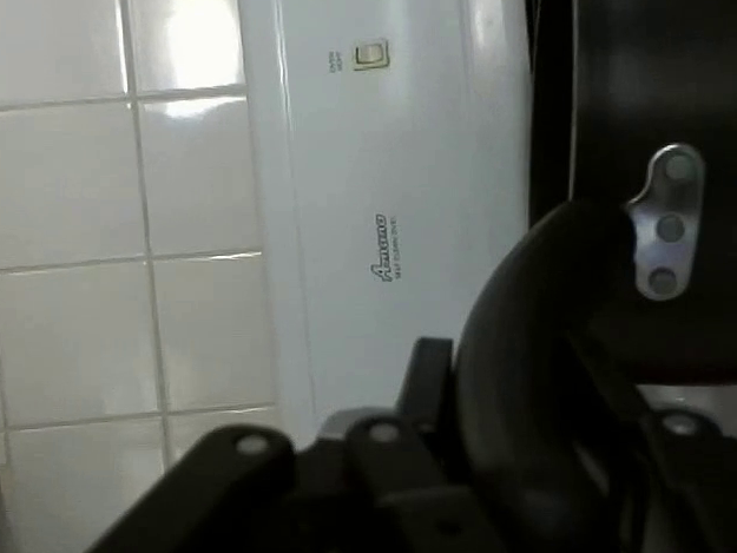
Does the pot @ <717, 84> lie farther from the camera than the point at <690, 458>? Yes
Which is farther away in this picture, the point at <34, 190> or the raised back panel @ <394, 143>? The point at <34, 190>.
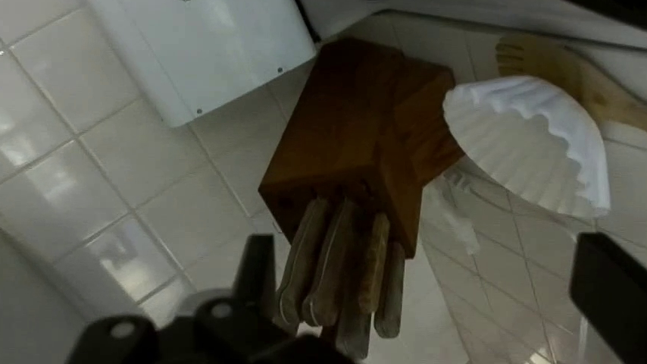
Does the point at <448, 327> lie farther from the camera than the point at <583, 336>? Yes
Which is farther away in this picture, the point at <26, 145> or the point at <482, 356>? The point at <482, 356>.
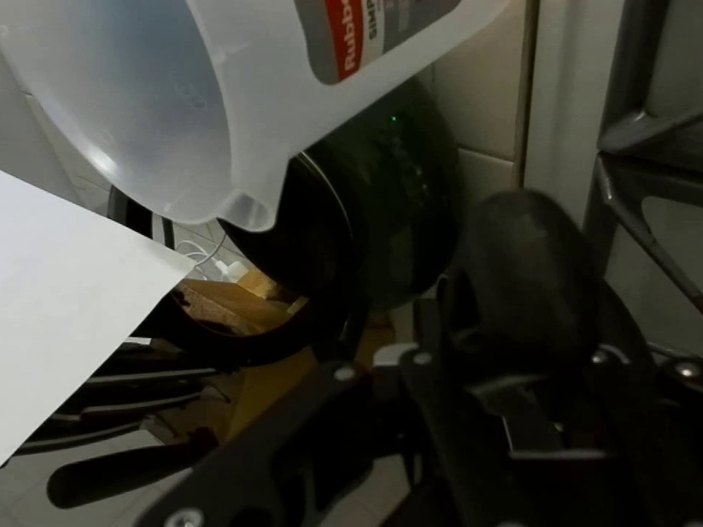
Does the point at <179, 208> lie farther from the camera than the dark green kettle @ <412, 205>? No
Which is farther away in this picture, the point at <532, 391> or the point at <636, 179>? The point at <636, 179>.
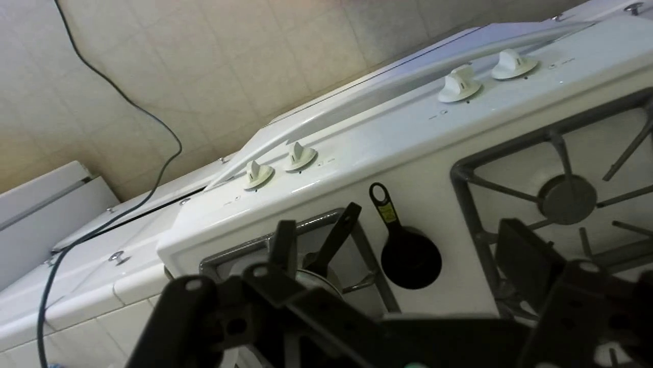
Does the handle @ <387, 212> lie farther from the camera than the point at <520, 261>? Yes
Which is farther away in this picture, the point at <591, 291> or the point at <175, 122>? The point at <175, 122>.
